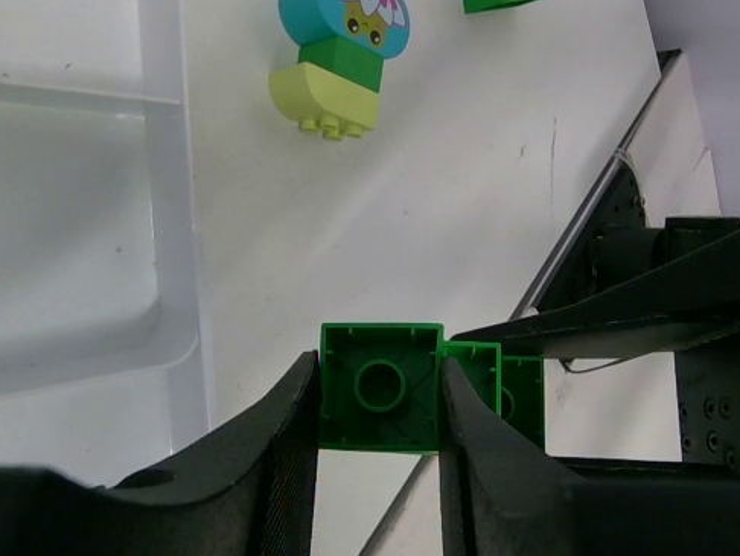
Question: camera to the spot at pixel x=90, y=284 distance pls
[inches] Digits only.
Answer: 9.8

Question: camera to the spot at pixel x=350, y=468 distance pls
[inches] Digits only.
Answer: 14.2

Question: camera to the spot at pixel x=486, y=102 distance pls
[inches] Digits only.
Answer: 16.7

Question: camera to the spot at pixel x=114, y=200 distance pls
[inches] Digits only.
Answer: 10.0

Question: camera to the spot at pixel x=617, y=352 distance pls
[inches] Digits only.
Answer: 7.1

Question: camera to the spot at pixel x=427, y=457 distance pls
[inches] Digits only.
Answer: 16.1

